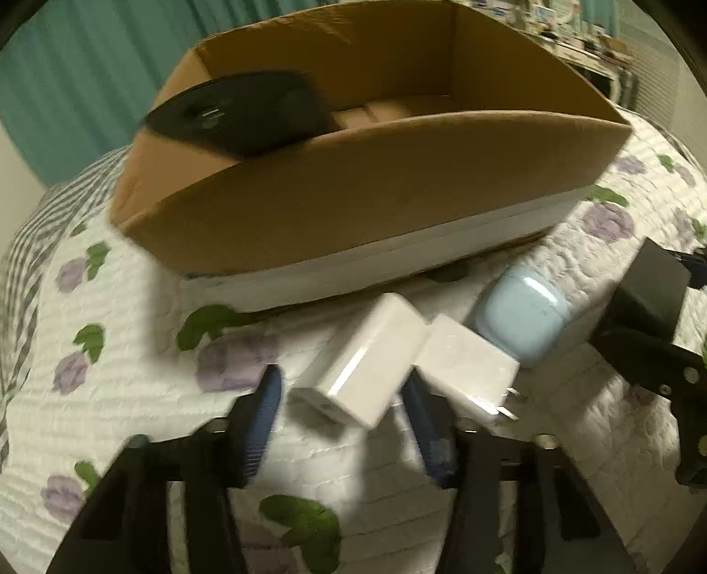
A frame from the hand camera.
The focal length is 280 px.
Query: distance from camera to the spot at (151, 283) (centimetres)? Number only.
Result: 16.6
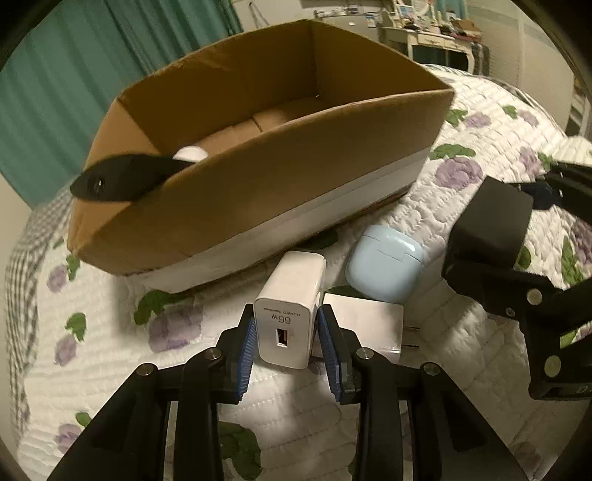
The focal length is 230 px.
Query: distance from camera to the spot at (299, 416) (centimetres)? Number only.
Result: 10.9
